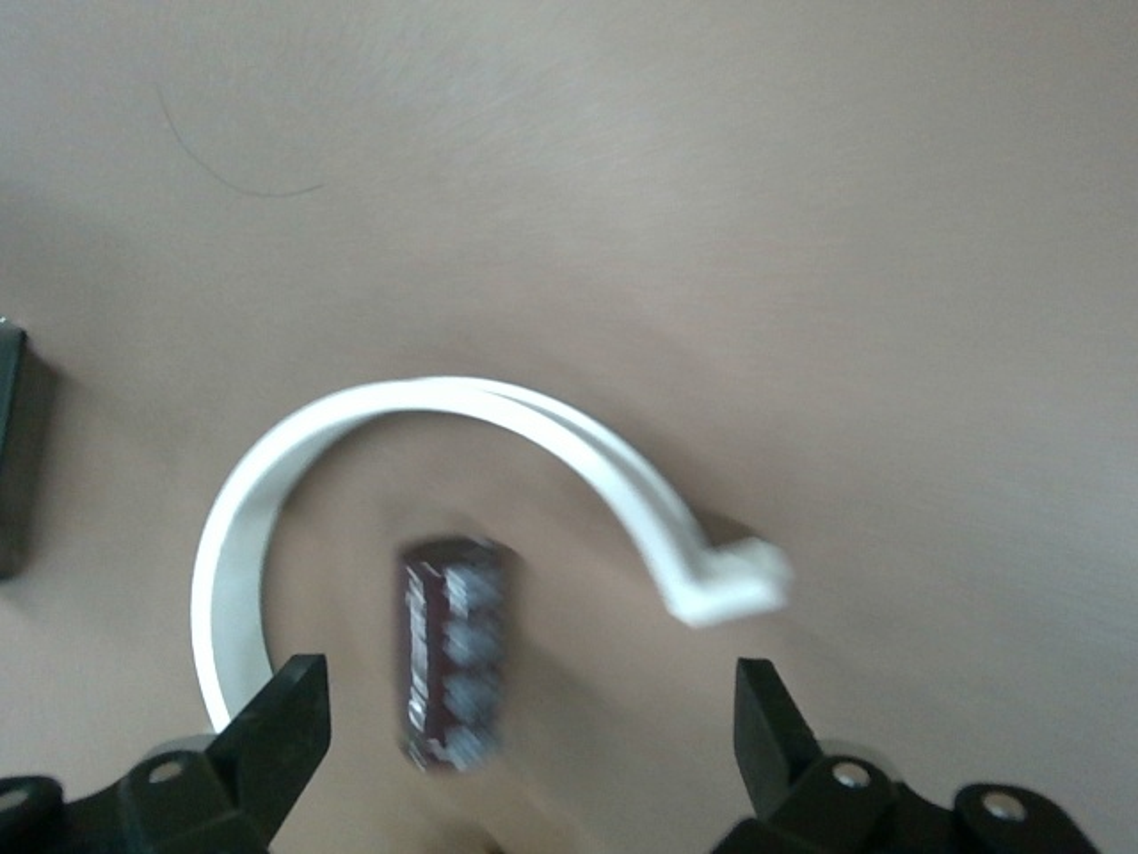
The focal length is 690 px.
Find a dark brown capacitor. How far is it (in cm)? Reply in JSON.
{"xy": [452, 577], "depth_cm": 19.7}
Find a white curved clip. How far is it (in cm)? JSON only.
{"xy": [708, 586], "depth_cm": 18.0}
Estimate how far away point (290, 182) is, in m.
0.211
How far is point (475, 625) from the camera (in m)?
0.205
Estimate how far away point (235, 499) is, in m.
0.216
